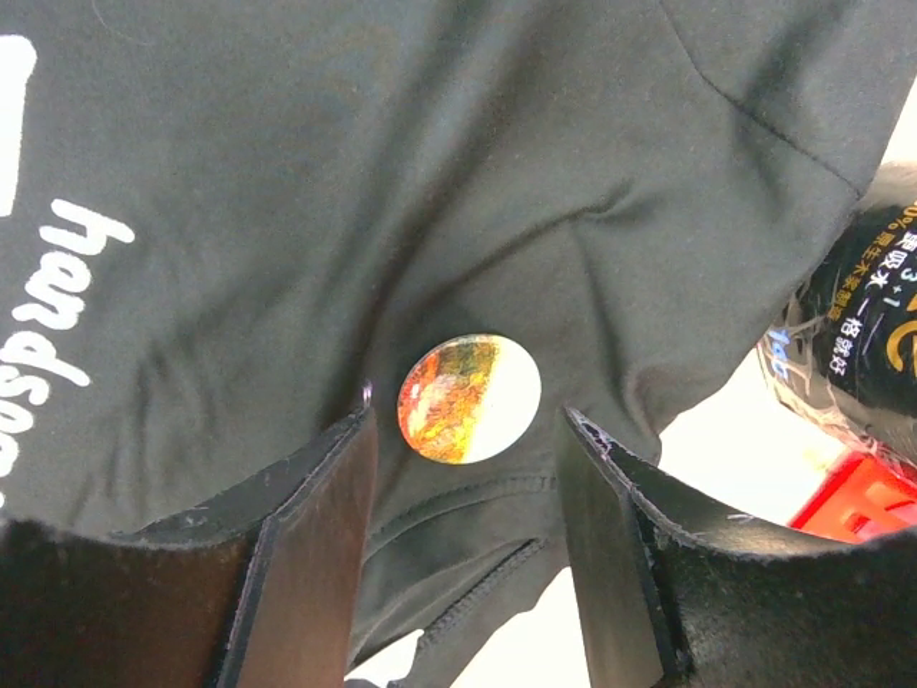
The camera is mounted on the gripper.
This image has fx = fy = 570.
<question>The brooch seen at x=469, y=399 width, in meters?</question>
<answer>0.044 m</answer>
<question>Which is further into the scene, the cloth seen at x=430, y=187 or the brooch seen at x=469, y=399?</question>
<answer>the brooch</answer>
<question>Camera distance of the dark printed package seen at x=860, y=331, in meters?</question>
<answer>0.158 m</answer>
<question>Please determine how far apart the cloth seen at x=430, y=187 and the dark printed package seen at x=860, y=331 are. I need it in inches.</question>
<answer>5.0 in</answer>
